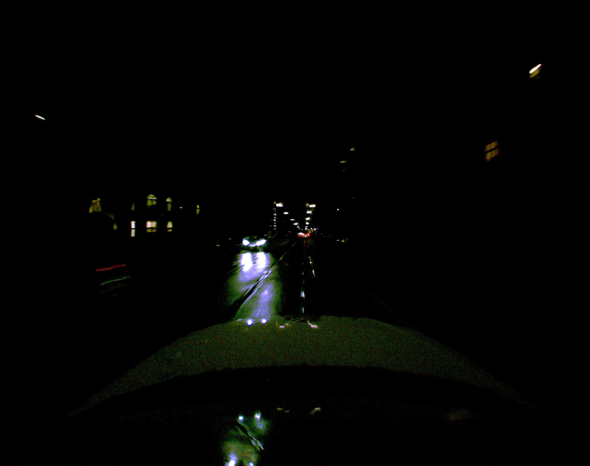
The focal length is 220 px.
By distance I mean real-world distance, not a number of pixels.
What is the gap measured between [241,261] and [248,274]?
4.42 m

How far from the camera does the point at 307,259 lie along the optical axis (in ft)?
41.1

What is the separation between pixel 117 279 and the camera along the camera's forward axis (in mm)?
4995

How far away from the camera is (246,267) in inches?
391

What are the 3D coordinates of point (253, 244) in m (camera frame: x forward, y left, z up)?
(20.99, 4.30, -1.16)

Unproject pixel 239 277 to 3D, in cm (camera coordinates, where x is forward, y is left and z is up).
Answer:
(745, 200, -154)

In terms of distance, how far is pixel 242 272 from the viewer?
8.43m

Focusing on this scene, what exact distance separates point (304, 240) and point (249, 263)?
1915 inches

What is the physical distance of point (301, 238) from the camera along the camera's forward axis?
196 feet

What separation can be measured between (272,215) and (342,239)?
34058 mm

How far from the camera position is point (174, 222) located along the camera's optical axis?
108 feet

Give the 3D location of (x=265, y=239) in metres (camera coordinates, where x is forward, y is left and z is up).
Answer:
(21.53, 3.33, -0.75)

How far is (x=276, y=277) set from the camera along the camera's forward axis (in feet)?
25.1

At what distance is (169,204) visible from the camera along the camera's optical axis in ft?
106

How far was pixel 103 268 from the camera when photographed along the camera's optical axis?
4.70 metres
